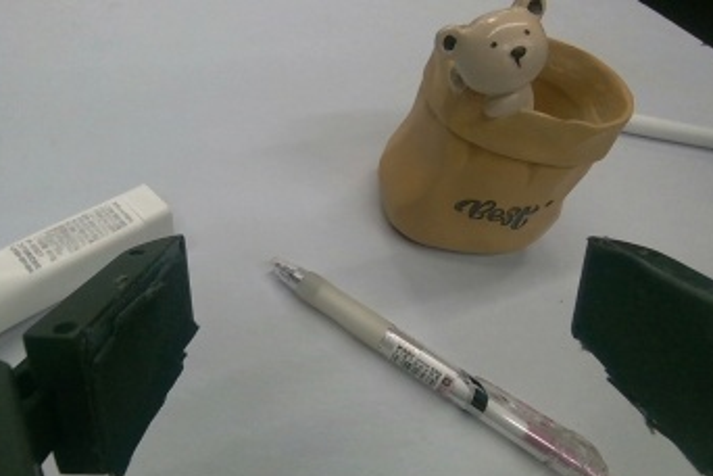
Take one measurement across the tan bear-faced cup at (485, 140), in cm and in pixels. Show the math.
Physical span ~ 10.5 cm
Opposite edges: (412, 238), (560, 42)
Span in the image = sqrt((560 - 412)**2 + (238 - 42)**2) = 246 px
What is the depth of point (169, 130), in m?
0.231
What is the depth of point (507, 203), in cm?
17.9
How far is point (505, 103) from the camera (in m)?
0.149
